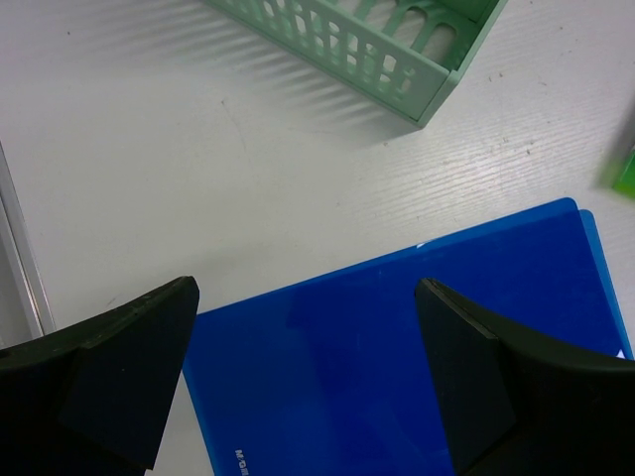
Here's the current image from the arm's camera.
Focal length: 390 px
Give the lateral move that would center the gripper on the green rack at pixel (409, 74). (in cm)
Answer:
Something like 5.5 cm to the right.
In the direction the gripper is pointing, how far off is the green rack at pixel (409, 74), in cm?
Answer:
Still 12.5 cm.
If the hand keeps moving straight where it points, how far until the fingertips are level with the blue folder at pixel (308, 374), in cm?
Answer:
Estimated 2.4 cm.
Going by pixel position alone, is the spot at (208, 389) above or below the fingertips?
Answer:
The spot at (208, 389) appears below the fingertips in the photo.
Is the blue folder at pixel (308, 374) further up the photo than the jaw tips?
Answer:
No.
